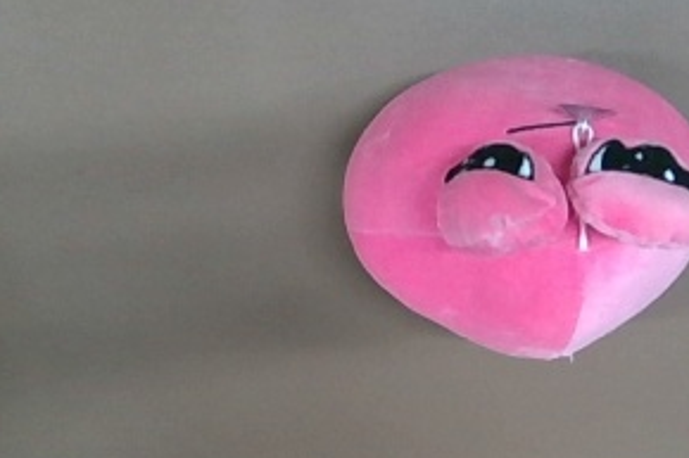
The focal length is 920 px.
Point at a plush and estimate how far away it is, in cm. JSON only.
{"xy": [531, 195], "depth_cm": 35.5}
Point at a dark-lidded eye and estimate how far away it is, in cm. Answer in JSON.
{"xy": [614, 155], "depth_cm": 37.7}
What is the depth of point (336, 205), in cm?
55.0
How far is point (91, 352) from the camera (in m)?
0.58
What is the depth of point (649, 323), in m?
0.56
